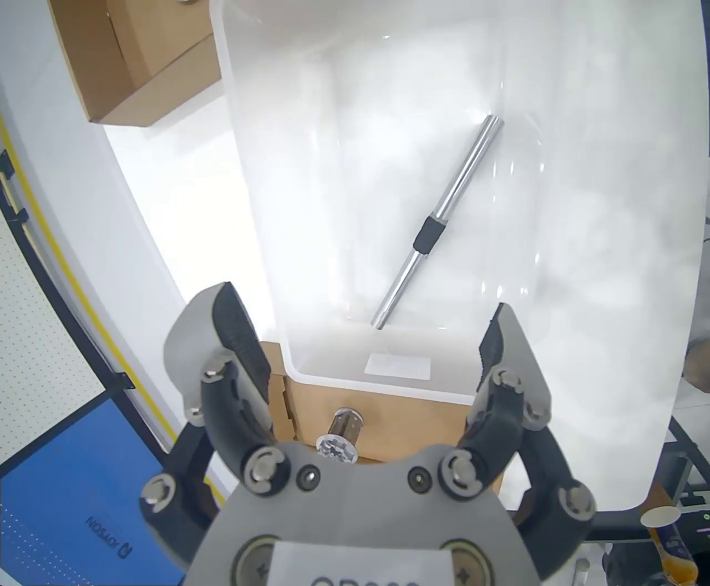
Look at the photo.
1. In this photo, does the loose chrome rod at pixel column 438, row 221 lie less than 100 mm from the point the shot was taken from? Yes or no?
no
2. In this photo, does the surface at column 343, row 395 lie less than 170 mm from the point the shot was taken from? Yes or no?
no
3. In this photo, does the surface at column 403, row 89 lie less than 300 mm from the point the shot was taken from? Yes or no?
yes
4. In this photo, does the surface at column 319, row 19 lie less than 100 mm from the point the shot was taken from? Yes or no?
no
